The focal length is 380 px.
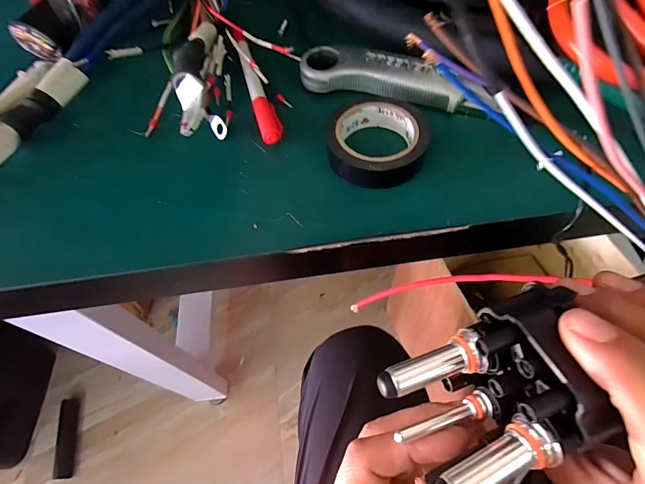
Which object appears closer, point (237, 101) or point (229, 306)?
point (237, 101)

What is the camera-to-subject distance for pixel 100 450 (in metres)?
0.924

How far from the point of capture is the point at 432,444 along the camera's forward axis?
0.155 metres

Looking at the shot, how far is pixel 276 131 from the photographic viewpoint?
0.257m

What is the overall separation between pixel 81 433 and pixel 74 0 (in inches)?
39.45

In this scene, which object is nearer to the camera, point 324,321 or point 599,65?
point 599,65

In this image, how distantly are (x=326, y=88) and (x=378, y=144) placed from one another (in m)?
0.059

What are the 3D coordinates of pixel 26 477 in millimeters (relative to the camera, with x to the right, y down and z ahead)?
(-698, 555, 890)

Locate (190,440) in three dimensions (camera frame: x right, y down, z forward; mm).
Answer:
(-318, 479, 913)

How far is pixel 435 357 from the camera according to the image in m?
0.156

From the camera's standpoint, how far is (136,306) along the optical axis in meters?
0.971

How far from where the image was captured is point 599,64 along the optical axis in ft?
0.791

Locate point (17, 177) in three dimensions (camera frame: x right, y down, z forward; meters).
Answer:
(-0.207, -0.044, 0.257)

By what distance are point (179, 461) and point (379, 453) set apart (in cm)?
92.6

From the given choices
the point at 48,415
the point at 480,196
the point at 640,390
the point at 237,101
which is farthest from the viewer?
the point at 48,415

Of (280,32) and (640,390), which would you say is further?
(280,32)

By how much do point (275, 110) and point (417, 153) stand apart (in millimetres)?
110

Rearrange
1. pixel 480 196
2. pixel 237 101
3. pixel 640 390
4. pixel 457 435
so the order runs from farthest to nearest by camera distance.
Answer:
1. pixel 237 101
2. pixel 480 196
3. pixel 457 435
4. pixel 640 390

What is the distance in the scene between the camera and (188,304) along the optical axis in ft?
2.909

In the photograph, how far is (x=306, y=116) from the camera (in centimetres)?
27.6

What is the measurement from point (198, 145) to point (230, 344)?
0.866m

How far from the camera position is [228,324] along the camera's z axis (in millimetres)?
1059

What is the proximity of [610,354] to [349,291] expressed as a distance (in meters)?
0.981
